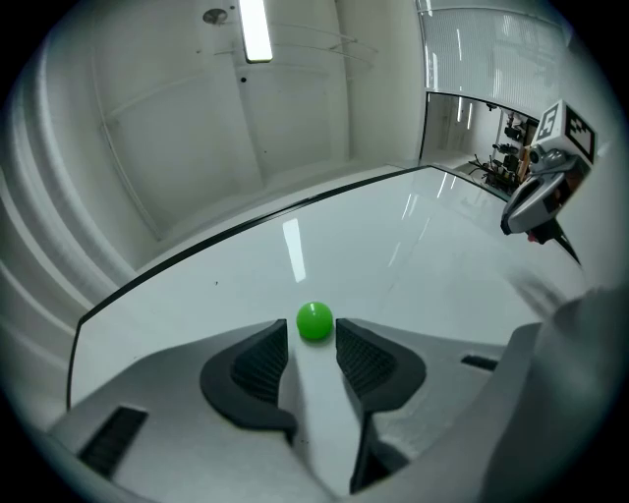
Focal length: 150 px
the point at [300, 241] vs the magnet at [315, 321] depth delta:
0.093 meters
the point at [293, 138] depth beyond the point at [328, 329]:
1.657 meters
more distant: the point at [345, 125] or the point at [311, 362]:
The point at [345, 125]
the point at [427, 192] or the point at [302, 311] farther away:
The point at [427, 192]
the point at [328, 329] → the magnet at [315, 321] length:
0.013 meters
